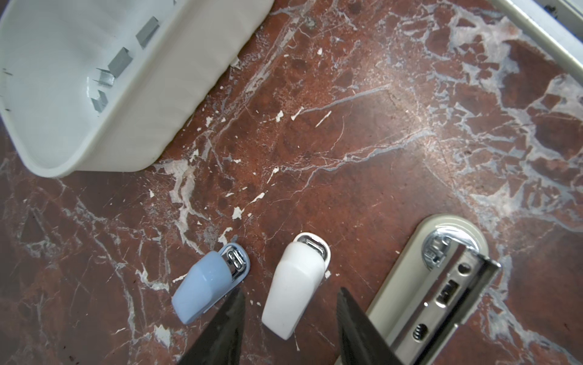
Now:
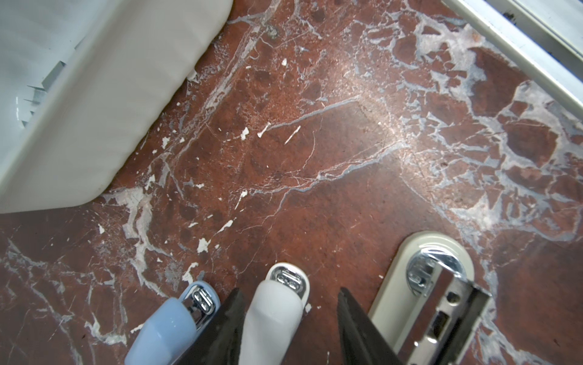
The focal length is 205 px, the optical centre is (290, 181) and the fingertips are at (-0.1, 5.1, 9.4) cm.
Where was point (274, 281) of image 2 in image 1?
[301, 242]
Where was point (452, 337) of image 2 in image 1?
[460, 303]
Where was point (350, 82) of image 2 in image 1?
[381, 71]
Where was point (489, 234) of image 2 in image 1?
[508, 220]
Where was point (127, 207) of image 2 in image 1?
[174, 176]
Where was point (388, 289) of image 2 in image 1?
[403, 263]
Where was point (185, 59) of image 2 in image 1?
[232, 47]
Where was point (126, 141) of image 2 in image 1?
[178, 118]
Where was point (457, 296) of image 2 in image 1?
[468, 268]
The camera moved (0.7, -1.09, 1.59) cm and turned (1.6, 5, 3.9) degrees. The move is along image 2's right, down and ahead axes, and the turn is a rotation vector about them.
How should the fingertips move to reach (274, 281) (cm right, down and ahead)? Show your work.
Match in image 1: (301, 242)
Lens distortion: small
With the camera's turn undone = (301, 242) rotated by (-1.6, -5, -3.9) degrees = (287, 248)
Disparity in y = 248 - 281 = -33 px
Pixels from centre = 248 - 181 = 67 px
Depth = (focal length * move down - pixels from centre * move ahead) / disparity = (205 * (-1.09) - 67 * 1.59) / (-33) = (-223.45 - 106.53) / (-33) = -329.98 / (-33) = 10.0 cm
Right of the camera: about -0.8 cm
Down from the camera: about 4.6 cm
Offset = (right, down, depth) - fingertips = (-0.8, 4.6, 10.0) - (-0.1, 5.1, 9.4) = (-0.7, -0.5, 0.6) cm
Between the fingers? maybe
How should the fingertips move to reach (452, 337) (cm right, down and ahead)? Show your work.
Match in image 1: (460, 303)
Lens distortion: small
With the camera's turn undone = (460, 303) rotated by (-1.6, -5, -3.9) degrees = (442, 292)
Disparity in y = 292 - 337 = -45 px
Pixels from centre = 292 - 181 = 111 px
Depth = (focal length * move down - pixels from centre * move ahead) / disparity = (205 * (-1.09) - 111 * 1.59) / (-45) = (-223.45 - 176.49) / (-45) = -399.94 / (-45) = 8.9 cm
Right of the camera: about 7.0 cm
Down from the camera: about 6.3 cm
Offset = (right, down, depth) - fingertips = (7.0, 6.3, 8.9) - (-0.1, 5.1, 9.4) = (7.1, 1.2, -0.5) cm
Between the fingers? no
